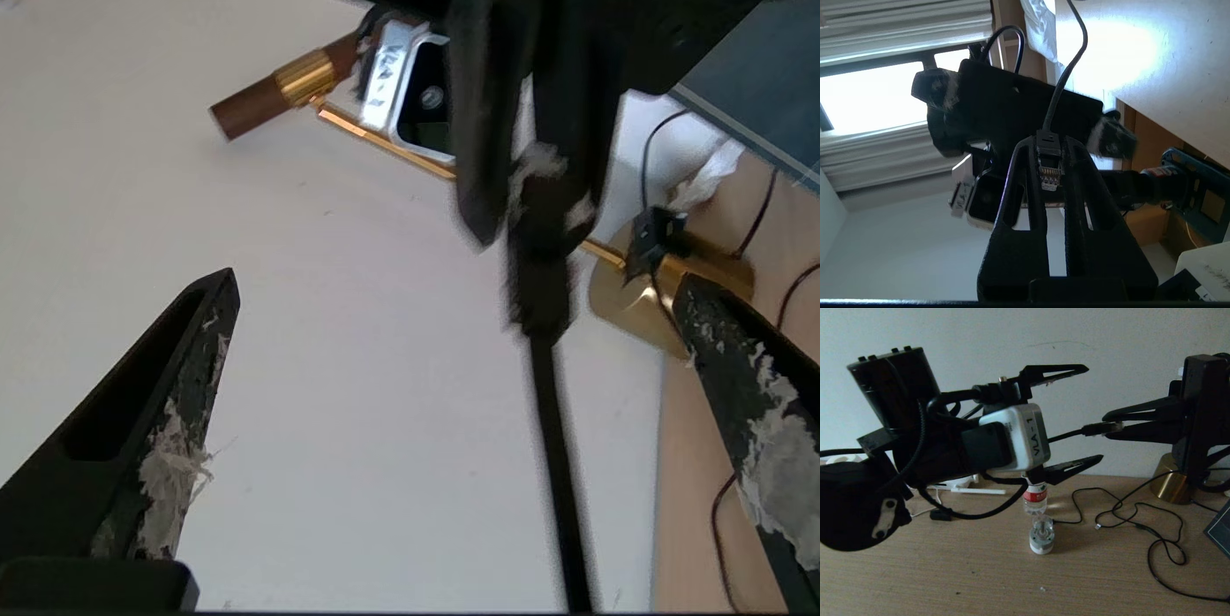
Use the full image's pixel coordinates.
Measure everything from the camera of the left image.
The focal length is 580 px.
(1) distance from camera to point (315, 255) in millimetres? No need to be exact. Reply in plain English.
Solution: About 519 millimeters.
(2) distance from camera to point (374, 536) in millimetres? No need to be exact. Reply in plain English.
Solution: About 428 millimeters.
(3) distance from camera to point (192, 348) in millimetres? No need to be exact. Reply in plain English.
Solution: About 97 millimeters.
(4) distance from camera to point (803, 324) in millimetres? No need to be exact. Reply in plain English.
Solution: About 457 millimeters.
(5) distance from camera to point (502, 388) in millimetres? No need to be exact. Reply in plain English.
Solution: About 524 millimeters.
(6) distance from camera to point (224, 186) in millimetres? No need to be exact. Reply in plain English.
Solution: About 519 millimeters.
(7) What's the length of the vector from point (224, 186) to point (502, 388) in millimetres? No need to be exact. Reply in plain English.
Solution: About 313 millimeters.
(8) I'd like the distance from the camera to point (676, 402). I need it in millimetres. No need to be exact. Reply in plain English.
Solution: Estimated at 557 millimeters.
